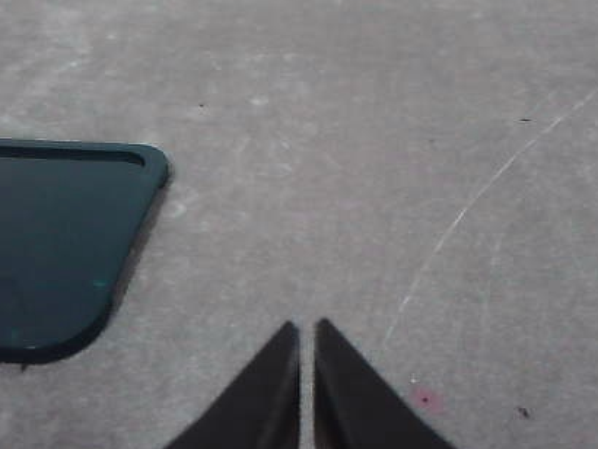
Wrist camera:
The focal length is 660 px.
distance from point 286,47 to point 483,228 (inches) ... 10.6
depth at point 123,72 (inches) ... 19.4
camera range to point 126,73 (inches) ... 19.3
